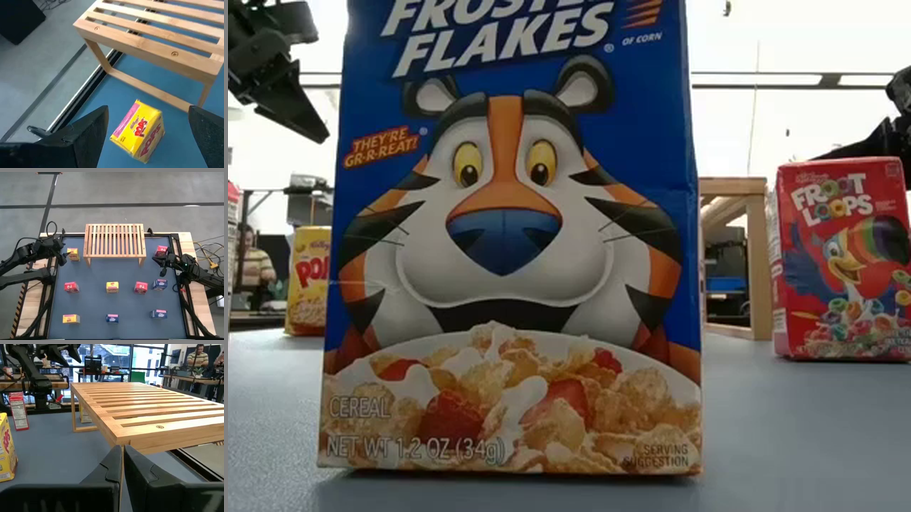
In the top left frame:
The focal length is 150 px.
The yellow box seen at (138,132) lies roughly 9.6cm from the fingertips.
